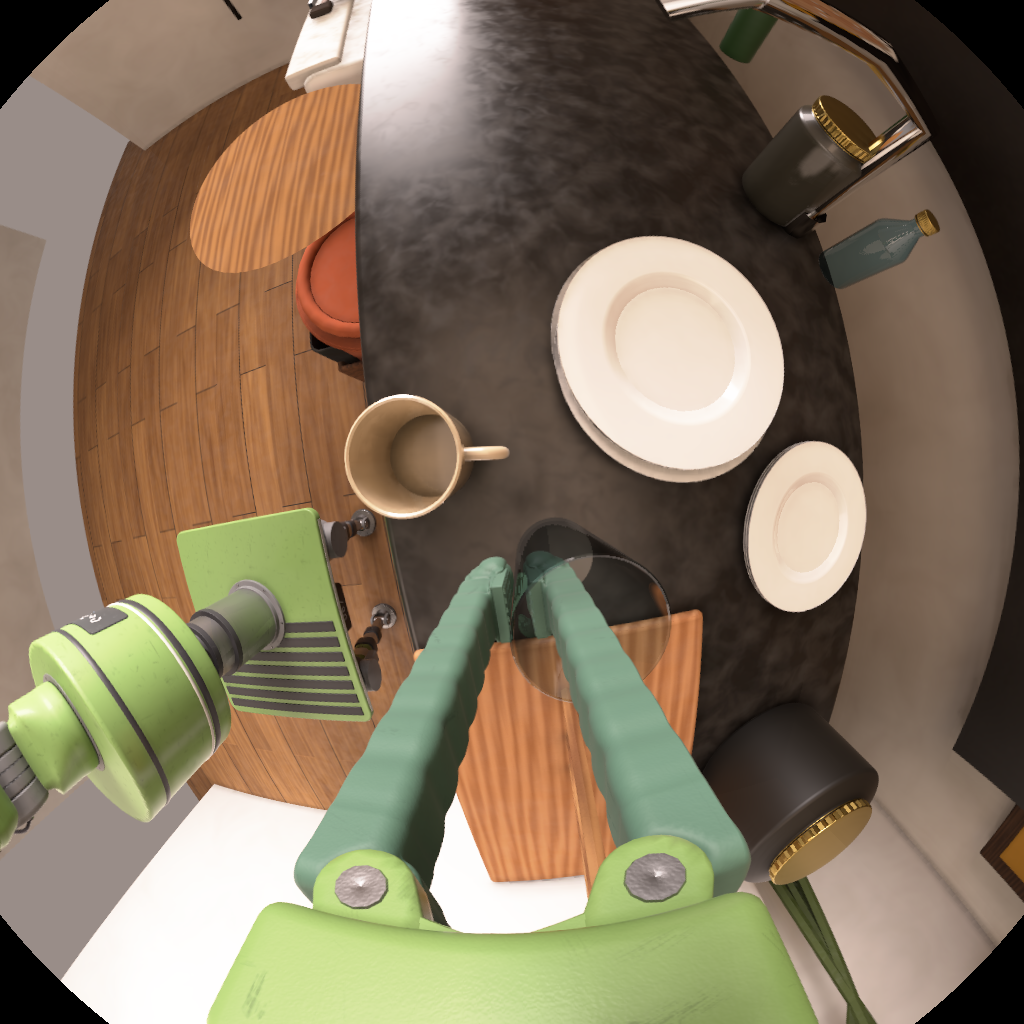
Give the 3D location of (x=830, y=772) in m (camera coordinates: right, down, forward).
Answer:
(0.393, 0.321, 0.292)

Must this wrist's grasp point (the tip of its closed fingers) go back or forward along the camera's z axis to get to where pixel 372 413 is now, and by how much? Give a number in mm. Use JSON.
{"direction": "forward", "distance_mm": 76}

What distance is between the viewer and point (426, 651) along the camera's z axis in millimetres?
134

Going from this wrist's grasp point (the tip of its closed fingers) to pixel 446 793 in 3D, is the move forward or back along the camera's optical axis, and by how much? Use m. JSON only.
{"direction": "back", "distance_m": 0.144}

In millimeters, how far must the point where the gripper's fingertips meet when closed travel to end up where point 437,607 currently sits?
235

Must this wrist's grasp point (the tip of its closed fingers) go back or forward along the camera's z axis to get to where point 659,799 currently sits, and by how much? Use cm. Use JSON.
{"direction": "back", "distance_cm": 17.4}

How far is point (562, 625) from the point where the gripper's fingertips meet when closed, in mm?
86

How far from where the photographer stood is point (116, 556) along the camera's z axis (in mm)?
1398

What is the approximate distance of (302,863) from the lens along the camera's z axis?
44mm

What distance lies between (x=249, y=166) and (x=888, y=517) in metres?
2.197

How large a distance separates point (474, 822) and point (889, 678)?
1.821m

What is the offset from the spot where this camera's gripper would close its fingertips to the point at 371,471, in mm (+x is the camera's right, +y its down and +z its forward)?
(-136, -84, 121)

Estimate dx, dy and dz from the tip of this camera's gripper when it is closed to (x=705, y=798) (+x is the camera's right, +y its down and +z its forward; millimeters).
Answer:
(30, 6, -177)

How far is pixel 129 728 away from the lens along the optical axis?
0.949 feet

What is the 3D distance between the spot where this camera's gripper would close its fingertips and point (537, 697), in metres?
0.271

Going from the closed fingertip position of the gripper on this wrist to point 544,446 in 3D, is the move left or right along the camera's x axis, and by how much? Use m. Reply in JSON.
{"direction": "right", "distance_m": 0.029}

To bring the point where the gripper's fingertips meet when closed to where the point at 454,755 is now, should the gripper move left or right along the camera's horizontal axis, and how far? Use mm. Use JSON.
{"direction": "left", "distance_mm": 22}

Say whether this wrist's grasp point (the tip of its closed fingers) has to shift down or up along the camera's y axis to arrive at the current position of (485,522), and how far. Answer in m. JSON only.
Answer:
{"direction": "up", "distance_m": 0.035}

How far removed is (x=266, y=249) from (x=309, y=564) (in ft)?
2.207

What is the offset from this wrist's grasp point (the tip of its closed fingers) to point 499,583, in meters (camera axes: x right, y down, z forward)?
(-0.011, -0.010, -0.033)
